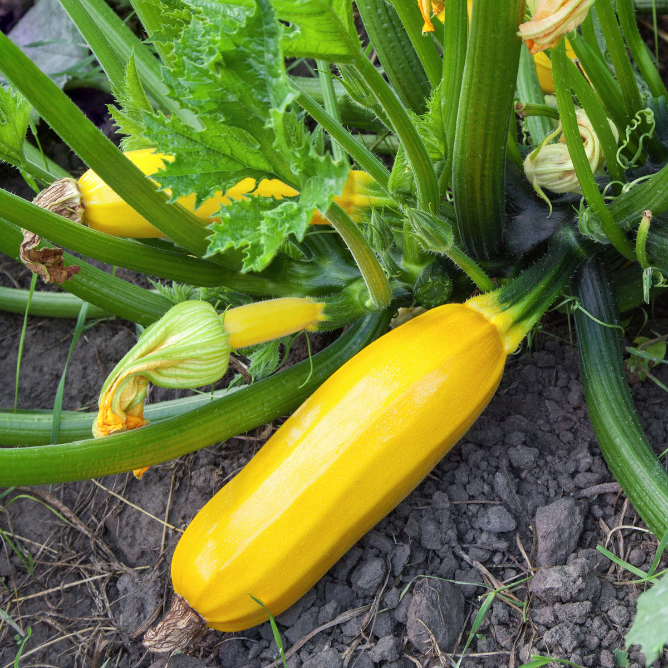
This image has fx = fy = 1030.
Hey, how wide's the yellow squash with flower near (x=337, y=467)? Probably around 6.5 centimeters.
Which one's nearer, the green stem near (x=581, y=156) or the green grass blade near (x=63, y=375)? The closer one is the green stem.
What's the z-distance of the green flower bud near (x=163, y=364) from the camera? Approximately 45.3 centimeters.
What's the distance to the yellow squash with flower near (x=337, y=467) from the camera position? I'd say 48.7 centimeters.
